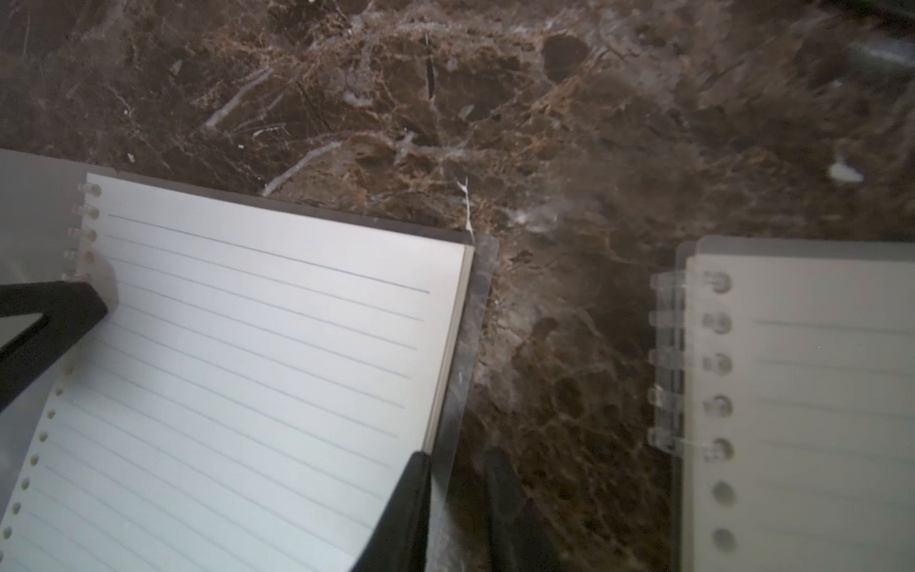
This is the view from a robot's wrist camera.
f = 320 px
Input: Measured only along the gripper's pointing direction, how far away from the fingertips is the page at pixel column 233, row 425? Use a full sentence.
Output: Looking down the gripper's axis, the fingertips are behind the page at pixel column 233, row 425 by 2.3 cm.
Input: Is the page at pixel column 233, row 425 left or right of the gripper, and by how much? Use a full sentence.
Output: The left-right offset of the page at pixel column 233, row 425 with respect to the end effector is 8.5 cm to the left.
